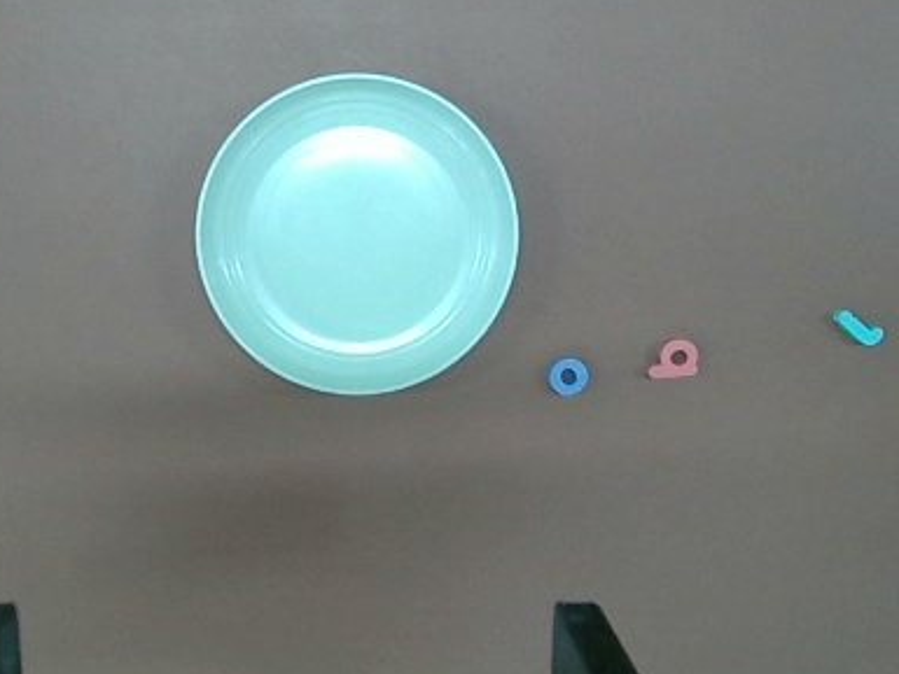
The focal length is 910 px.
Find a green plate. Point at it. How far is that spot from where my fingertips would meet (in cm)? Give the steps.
Where the fingertips would meet: pixel (289, 622), depth ≈ 16.4 cm
Green plate: pixel (360, 236), depth ≈ 57.4 cm
Forward = object depth − fingertip depth = 57.4 − 16.4 = 41.0 cm
Right of the fingertips ≈ 2.0 cm
Down from the fingertips ≈ -9.0 cm
Total distance = √(forward² + right² + down²) = √(41.0² + 2.0² + (-9.0)²) = 42.0 cm
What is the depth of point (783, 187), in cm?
58.2
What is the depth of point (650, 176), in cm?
57.9
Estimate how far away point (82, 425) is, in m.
0.587
